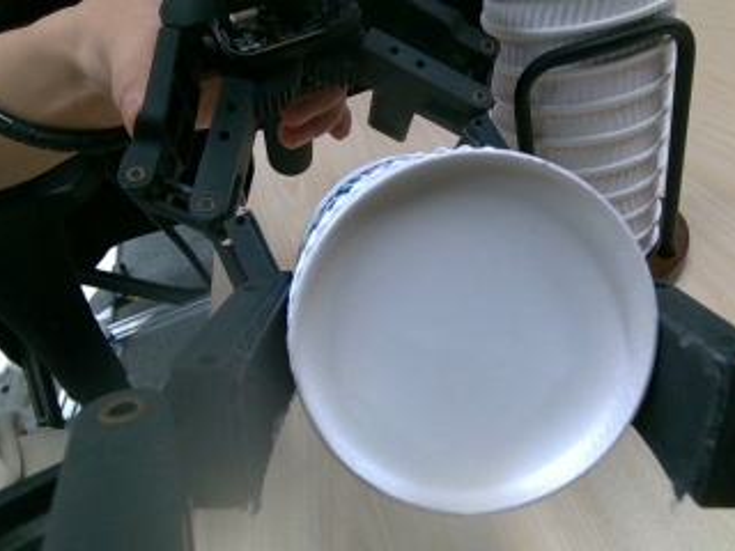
The cup at pixel (467, 334) has a depth from the camera of 8.0cm.
Comparing the point at (207, 173) with the point at (536, 136), the nearer to the camera is the point at (207, 173).
The z-distance from the camera to the point at (373, 444) is 7.9cm.
Seen from the camera, the point at (556, 503) lies at a depth of 18.5cm.
Measured from the camera, the point at (40, 290) is 46.0cm away.
